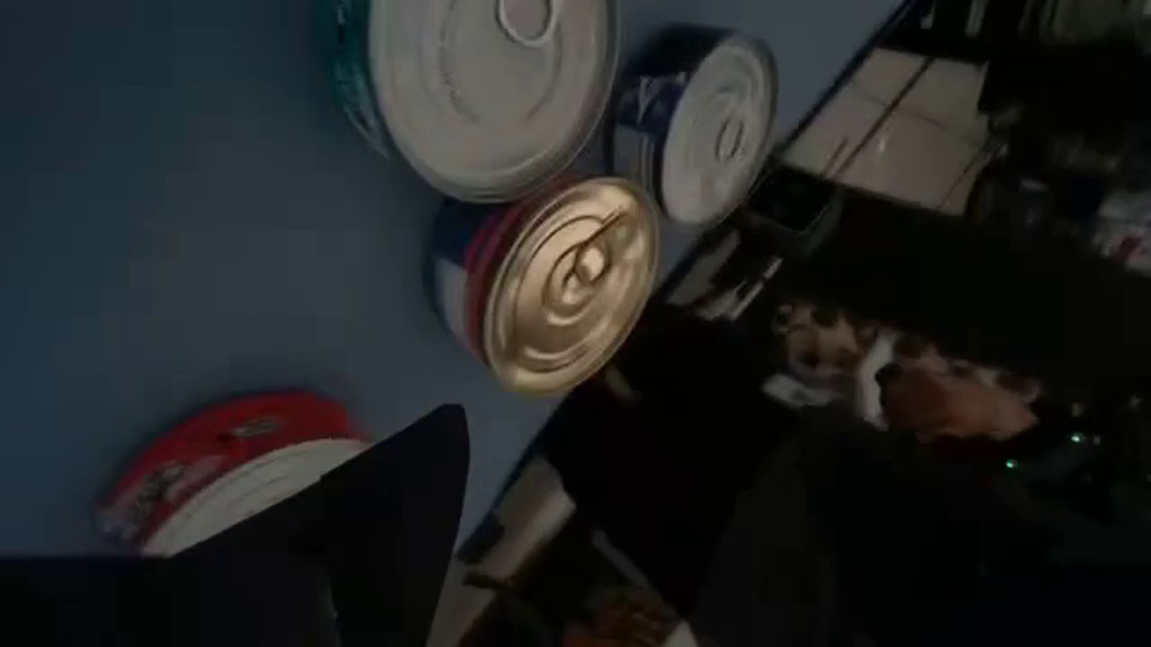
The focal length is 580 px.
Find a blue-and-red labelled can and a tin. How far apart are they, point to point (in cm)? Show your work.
Blue-and-red labelled can: at (693, 108), depth ≈ 23.2 cm
Tin: at (542, 268), depth ≈ 19.8 cm
Offset across the image ≈ 8.9 cm
Depth offset = 23.2 - 19.8 = 3.4 cm
Straight-line distance = sqrt(offset across the image^2 + depth offset^2) = sqrt(8.9^2 + 3.4^2) = 9.5 cm
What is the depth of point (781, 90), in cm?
34.0
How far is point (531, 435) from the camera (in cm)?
31.9
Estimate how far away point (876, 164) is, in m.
3.026
